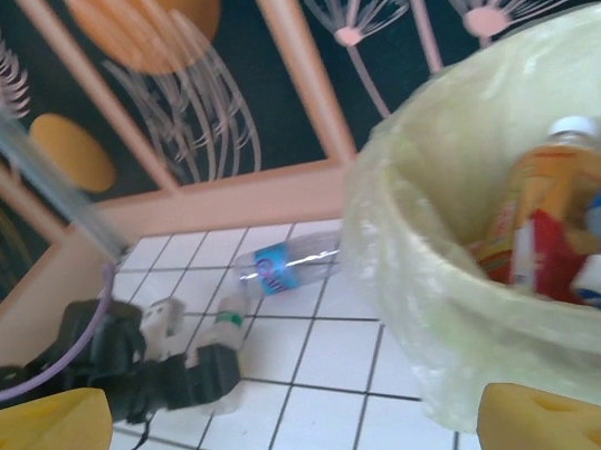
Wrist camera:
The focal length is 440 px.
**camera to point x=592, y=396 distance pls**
Approx. 0.191 m

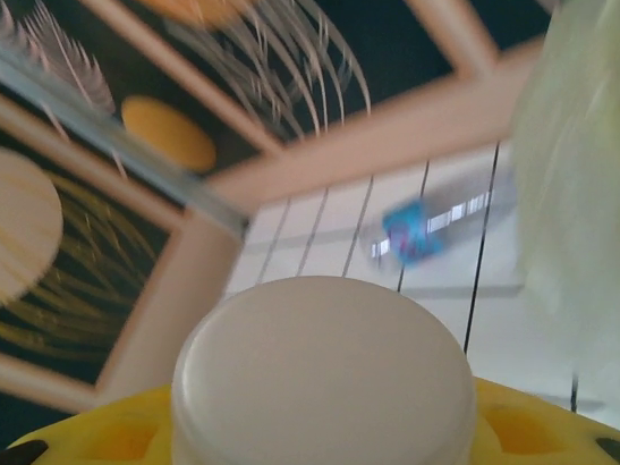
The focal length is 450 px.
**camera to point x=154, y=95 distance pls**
Approx. 0.695 m

